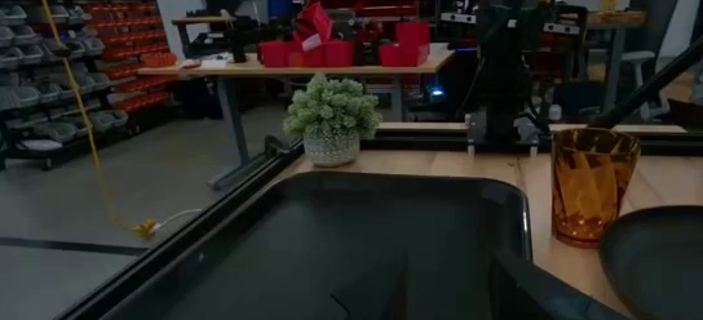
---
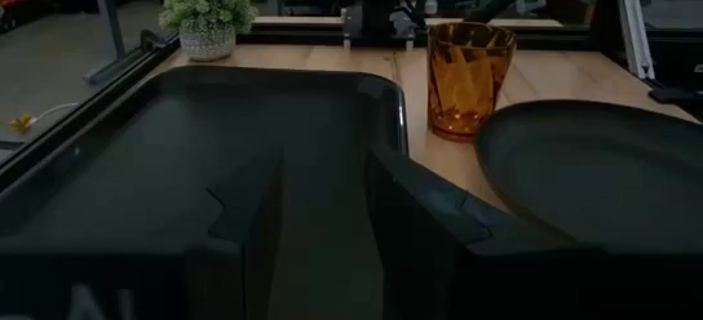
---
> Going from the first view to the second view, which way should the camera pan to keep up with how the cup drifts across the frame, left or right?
left
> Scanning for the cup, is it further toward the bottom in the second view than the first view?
no
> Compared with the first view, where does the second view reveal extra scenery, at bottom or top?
bottom
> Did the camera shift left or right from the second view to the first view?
left
